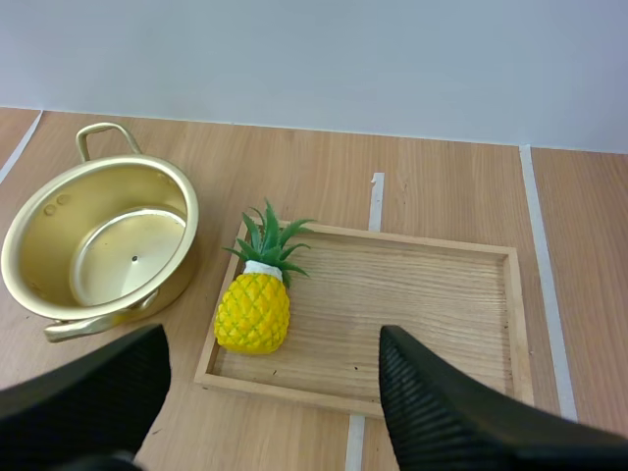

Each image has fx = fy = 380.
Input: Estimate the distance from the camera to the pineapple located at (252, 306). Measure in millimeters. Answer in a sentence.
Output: The depth of the pineapple located at (252, 306) is 286 mm.
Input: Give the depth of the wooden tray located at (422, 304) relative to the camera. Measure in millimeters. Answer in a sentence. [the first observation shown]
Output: The depth at the wooden tray located at (422, 304) is 340 mm.
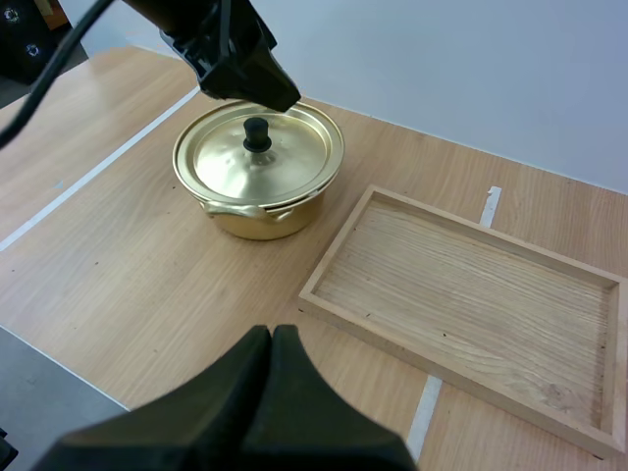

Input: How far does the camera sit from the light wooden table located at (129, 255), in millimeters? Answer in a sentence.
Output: The z-distance from the camera to the light wooden table located at (129, 255) is 390 mm.
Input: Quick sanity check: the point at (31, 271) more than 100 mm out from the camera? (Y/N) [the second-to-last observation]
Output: Y
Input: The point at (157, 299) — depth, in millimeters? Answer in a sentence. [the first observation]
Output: The point at (157, 299) is at a depth of 329 mm.
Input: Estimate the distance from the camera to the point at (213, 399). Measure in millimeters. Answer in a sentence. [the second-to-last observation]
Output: From where the picture was taken, the point at (213, 399) is about 317 mm away.
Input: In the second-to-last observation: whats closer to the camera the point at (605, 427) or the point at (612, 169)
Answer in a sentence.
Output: Of the two, the point at (605, 427) and the point at (612, 169), the one nearest the camera is the point at (605, 427).
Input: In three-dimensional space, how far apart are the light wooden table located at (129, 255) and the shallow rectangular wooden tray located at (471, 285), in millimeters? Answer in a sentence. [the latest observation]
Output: As the crow flies, the light wooden table located at (129, 255) to the shallow rectangular wooden tray located at (471, 285) is 343 mm.
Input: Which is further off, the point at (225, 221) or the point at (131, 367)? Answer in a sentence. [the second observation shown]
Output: Of the point at (225, 221) and the point at (131, 367), the more remote from the camera is the point at (225, 221).
